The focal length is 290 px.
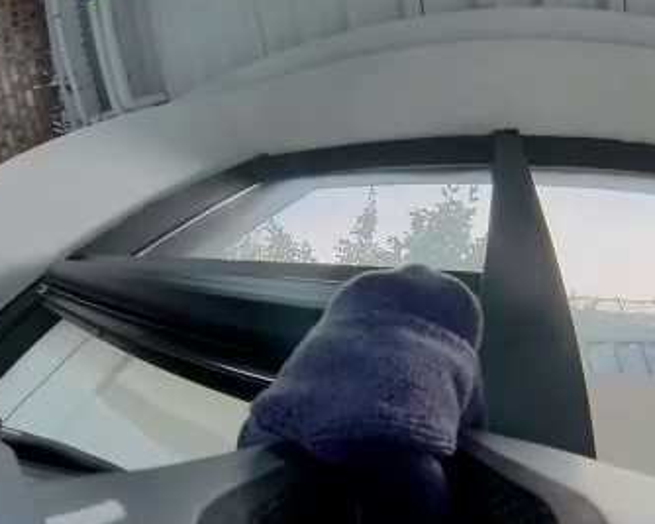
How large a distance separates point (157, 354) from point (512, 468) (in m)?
0.286

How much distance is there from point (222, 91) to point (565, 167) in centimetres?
126.0

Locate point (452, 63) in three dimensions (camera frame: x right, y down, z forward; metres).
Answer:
(0.339, -0.611, 0.757)

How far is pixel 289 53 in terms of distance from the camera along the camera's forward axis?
42.17 inches

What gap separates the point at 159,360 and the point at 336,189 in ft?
2.836

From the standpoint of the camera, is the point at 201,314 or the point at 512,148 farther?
the point at 512,148

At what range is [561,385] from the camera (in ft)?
0.335

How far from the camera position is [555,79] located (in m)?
0.619

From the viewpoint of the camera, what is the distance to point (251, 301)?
0.223 m

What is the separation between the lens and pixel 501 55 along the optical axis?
67.4 cm

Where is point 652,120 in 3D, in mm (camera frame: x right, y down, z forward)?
(901, -459, 496)

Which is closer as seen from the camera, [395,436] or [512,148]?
[395,436]

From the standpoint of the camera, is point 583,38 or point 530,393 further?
point 583,38

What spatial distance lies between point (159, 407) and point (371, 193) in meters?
0.823

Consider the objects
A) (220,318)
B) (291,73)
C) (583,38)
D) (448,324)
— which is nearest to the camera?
(448,324)

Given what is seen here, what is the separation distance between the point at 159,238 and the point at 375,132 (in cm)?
76.3

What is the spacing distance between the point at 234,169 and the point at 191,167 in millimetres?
164

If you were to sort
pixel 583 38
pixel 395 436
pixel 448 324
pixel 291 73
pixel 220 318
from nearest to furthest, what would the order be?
1. pixel 395 436
2. pixel 448 324
3. pixel 220 318
4. pixel 583 38
5. pixel 291 73

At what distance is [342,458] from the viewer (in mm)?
74

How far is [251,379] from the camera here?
0.198m

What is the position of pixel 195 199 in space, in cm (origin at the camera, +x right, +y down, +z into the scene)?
(-43.9, -20.6, 98.4)

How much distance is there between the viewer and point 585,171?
0.635 m

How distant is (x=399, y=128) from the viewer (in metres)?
0.938
